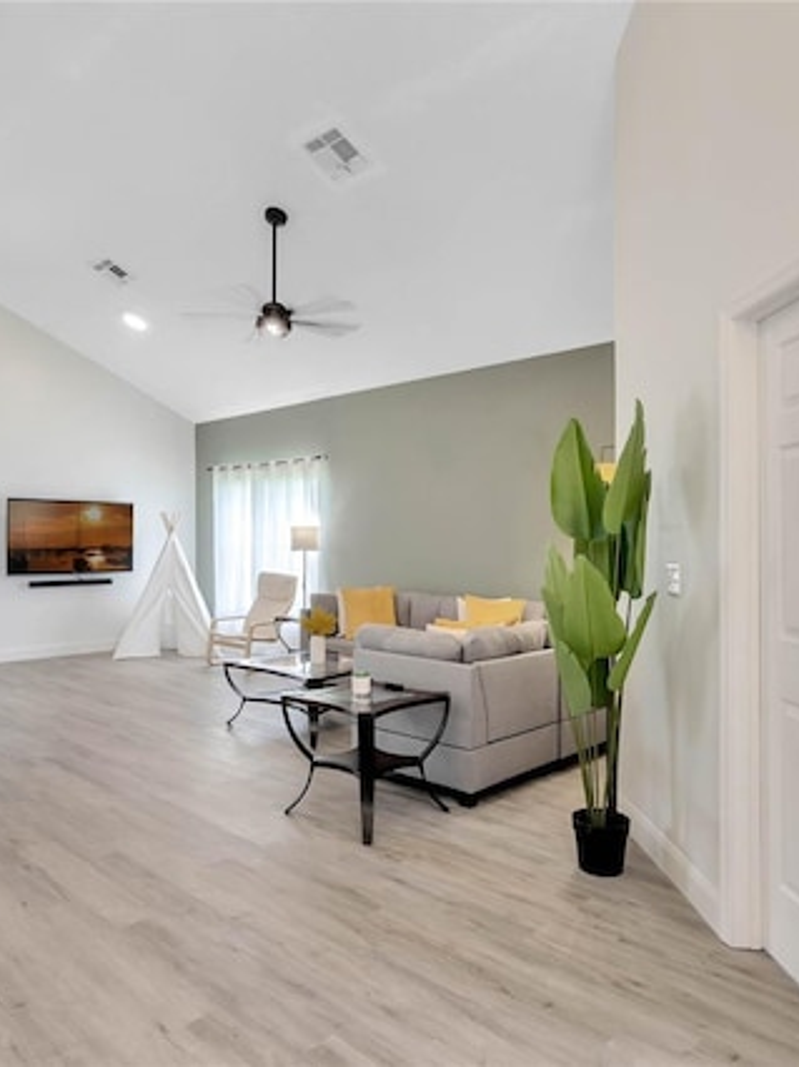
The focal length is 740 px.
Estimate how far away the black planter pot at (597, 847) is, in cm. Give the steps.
Edges: (601, 809), (601, 877)
True size ~ 26.2 cm
Size in the image = 877 - 809 = 68 px
Depth = focal length * true size / size in the image = 740 * 26.2 / 68 = 285.1 cm
